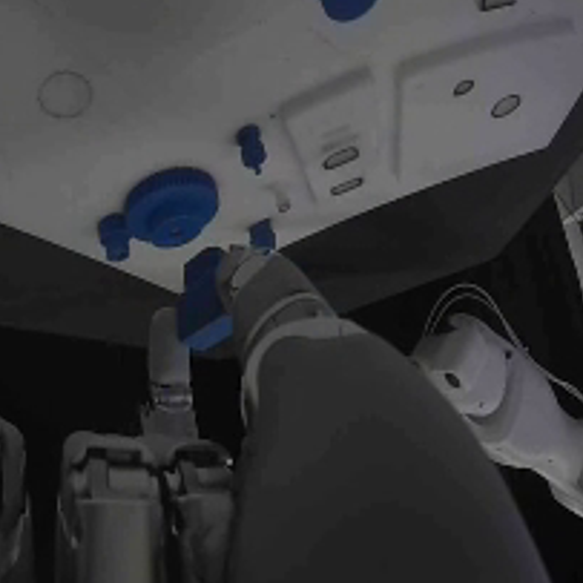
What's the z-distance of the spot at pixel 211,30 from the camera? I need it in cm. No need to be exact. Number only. 13
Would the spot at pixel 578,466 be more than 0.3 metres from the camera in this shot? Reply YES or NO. YES
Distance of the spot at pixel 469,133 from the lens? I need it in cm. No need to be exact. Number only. 27
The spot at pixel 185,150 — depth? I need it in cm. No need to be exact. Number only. 21
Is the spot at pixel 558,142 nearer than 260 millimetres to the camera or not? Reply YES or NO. NO
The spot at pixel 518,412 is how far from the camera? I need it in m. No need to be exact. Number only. 0.37
